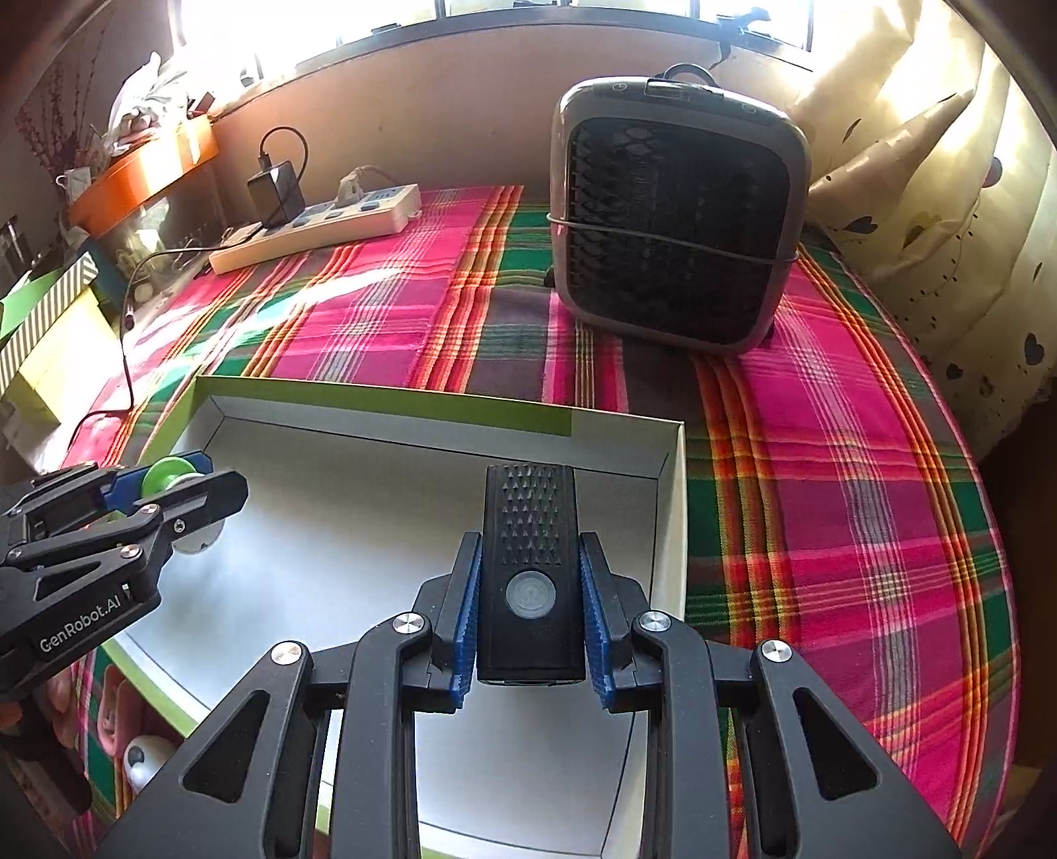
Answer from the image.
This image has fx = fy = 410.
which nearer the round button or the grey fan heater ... The round button
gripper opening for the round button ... 1.3 centimetres
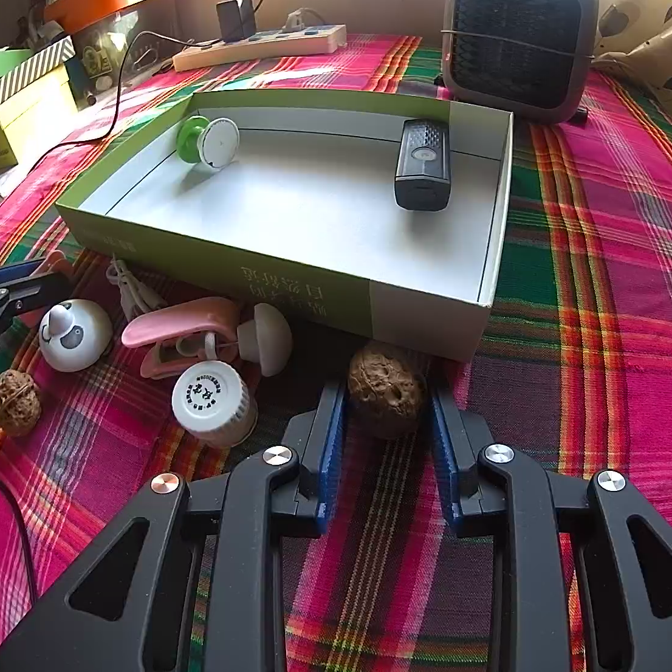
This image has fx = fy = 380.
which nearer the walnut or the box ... The walnut
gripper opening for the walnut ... 2.4 centimetres
